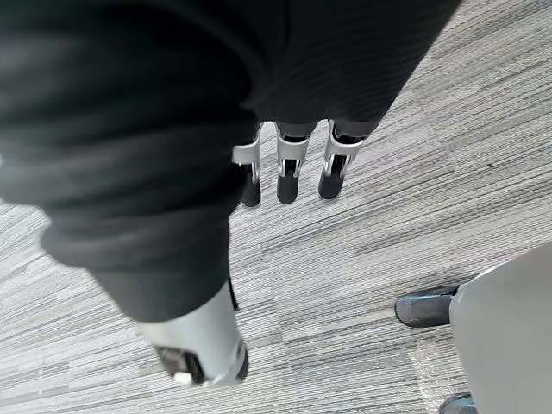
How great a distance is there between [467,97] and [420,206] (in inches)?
9.17

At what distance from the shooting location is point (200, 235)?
6.4 centimetres

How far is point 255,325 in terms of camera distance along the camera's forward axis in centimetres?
61.9

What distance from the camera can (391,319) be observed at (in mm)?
512

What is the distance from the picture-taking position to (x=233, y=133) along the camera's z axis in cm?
6.0

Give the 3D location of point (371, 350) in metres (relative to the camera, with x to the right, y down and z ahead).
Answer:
(0.202, 0.264, 0.515)

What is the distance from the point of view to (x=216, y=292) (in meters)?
0.07

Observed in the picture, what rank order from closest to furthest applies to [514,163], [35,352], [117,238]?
[117,238]
[514,163]
[35,352]

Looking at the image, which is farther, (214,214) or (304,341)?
(304,341)

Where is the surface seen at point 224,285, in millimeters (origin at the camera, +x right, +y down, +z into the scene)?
(-13, 20, 77)

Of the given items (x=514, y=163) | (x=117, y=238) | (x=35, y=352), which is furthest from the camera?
(x=35, y=352)

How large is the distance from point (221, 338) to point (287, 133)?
0.10m

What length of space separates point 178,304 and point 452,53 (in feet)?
2.33

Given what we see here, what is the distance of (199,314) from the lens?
7.3 centimetres

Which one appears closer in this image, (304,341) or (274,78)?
(274,78)

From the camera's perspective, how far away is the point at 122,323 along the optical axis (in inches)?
30.60

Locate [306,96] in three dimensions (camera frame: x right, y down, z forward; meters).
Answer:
(0.012, -0.038, 0.081)

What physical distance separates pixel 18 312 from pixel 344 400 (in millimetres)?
1254

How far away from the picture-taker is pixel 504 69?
0.49m

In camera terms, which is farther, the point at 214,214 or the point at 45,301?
the point at 45,301

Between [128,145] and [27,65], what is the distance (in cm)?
1.7

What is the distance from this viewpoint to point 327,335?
1.818 ft

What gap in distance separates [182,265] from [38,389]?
1.28 metres
